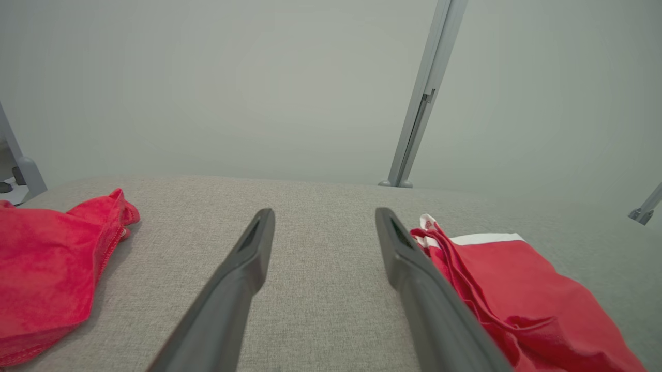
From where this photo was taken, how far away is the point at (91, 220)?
21.3 cm.
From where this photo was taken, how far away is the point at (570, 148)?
76.2 cm.
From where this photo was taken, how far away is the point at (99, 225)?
21.0 cm.
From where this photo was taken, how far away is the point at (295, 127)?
63.9 cm.
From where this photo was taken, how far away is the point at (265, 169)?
68.6 cm.
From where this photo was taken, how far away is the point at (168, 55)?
52.3 cm.
